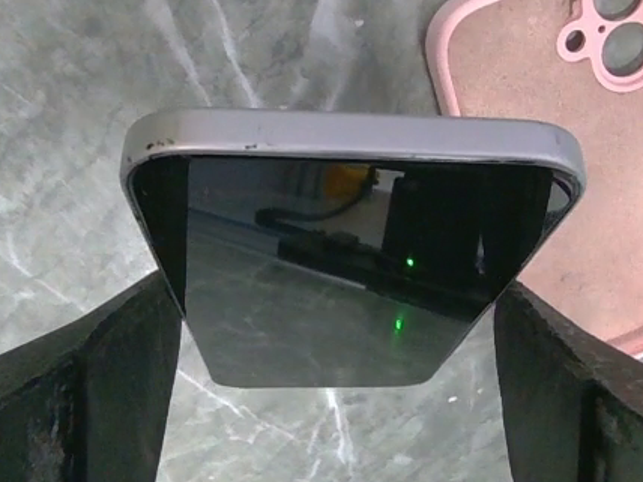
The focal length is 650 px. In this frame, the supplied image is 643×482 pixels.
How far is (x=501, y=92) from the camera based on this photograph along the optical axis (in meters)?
0.188

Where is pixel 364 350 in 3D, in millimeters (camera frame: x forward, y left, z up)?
(166, -11, -28)

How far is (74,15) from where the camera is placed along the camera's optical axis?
0.162m

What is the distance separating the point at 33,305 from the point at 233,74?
0.303 ft

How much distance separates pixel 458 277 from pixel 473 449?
169mm

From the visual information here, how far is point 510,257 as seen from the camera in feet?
0.365

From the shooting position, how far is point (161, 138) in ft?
0.288

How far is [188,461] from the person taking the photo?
0.793ft

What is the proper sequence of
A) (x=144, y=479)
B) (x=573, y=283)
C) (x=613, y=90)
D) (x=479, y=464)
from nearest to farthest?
(x=144, y=479)
(x=613, y=90)
(x=573, y=283)
(x=479, y=464)

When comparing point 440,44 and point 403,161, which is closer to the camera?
point 403,161

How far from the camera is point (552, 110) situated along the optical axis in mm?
193

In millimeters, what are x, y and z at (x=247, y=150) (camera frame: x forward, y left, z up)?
(86, 10, 12)

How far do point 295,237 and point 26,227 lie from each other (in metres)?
0.109

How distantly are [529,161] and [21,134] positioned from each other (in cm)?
14.0

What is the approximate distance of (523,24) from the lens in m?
0.179

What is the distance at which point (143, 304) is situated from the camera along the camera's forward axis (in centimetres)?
12.4

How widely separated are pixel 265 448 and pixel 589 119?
0.533 feet

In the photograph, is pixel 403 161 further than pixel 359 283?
No

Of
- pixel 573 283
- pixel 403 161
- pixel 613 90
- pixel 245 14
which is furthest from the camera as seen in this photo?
pixel 573 283

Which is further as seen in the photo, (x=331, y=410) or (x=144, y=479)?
(x=331, y=410)

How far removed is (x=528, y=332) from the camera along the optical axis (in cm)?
11.9

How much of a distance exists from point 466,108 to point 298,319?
3.38 inches

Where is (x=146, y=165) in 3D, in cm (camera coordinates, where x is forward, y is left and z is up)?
(9.0, 2.4, 1.0)
